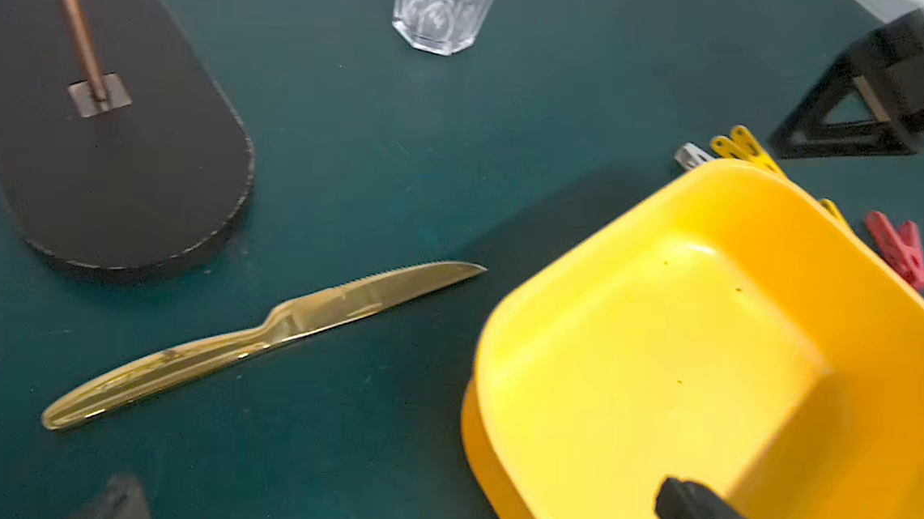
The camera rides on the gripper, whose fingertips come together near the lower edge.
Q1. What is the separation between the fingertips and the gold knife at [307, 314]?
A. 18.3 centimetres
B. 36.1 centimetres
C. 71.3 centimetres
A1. A.

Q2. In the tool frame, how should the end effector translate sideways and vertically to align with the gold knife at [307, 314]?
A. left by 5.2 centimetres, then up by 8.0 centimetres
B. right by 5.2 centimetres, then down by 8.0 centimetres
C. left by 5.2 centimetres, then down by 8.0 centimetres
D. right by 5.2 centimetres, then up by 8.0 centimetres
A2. C.

